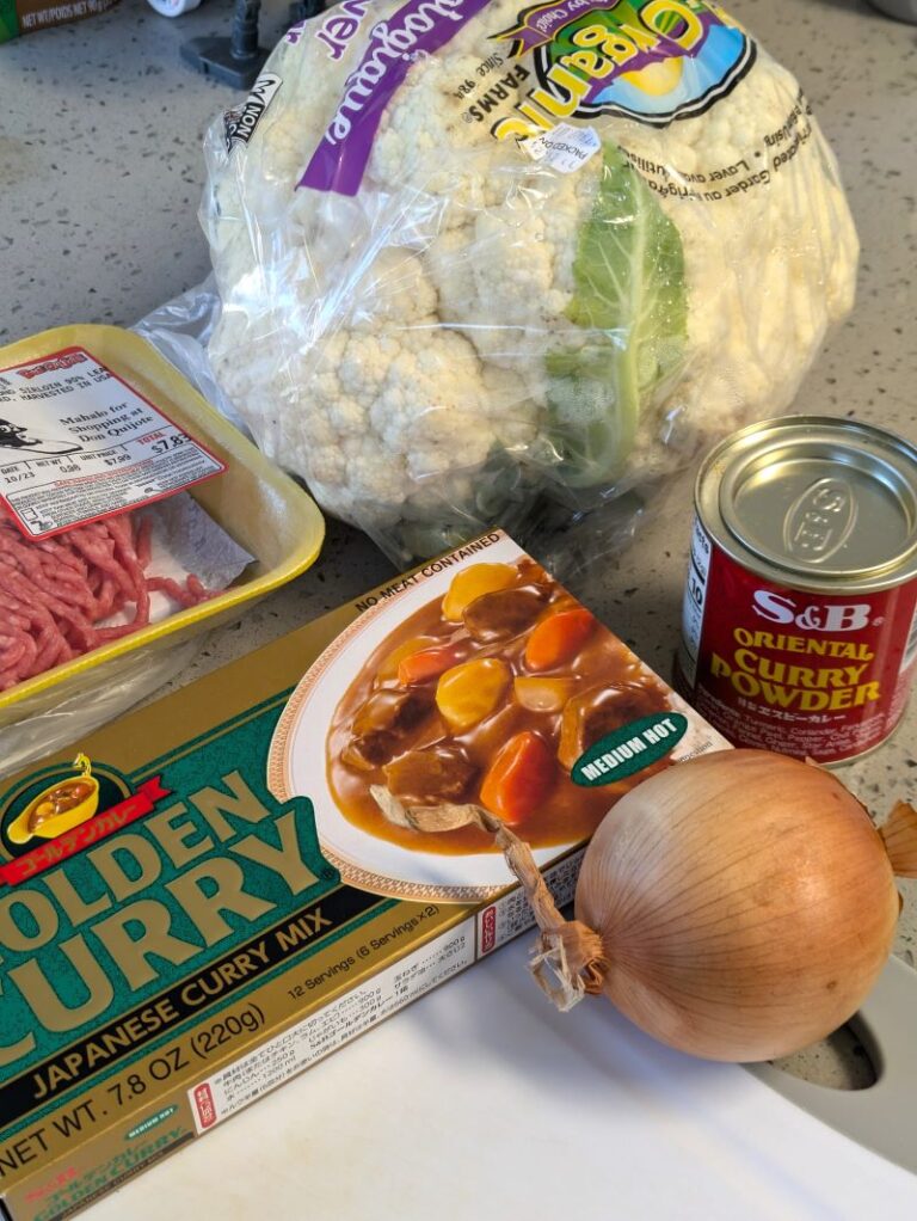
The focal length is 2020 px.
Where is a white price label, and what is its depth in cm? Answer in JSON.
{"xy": [564, 147], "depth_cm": 63.7}
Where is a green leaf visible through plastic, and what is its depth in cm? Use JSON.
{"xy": [616, 327], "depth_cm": 63.6}
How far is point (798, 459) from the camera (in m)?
0.622
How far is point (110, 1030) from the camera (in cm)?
54.3
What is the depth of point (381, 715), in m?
0.617
